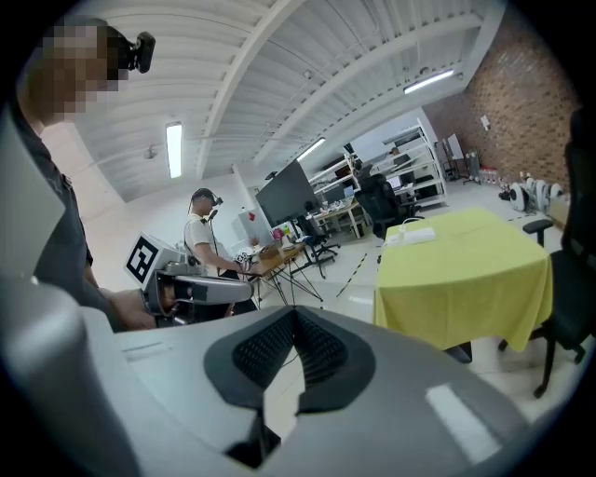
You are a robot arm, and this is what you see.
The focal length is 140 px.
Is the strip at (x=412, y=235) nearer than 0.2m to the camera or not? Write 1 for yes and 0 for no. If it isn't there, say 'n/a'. 0
